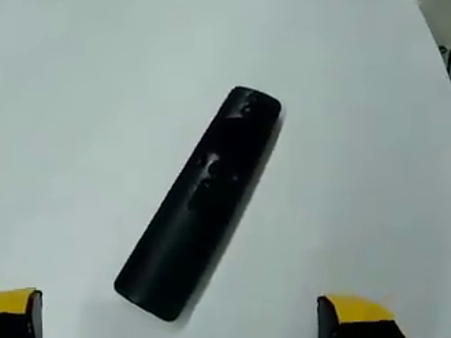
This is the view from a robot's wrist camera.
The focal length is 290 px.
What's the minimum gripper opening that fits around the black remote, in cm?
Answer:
3.7 cm.
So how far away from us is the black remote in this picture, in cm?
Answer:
13.3 cm.
